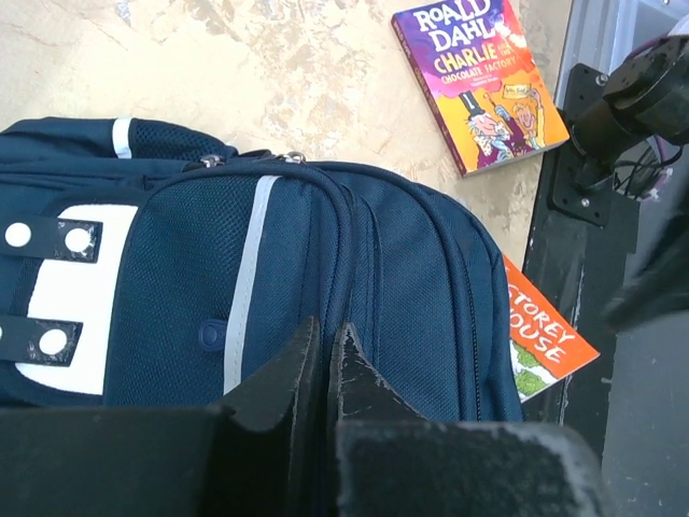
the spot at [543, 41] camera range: 20.1 inches
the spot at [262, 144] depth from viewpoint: 15.5 inches
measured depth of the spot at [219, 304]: 6.8 inches
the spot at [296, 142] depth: 15.8 inches
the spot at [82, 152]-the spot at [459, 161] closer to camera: the spot at [82, 152]
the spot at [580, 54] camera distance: 20.4 inches
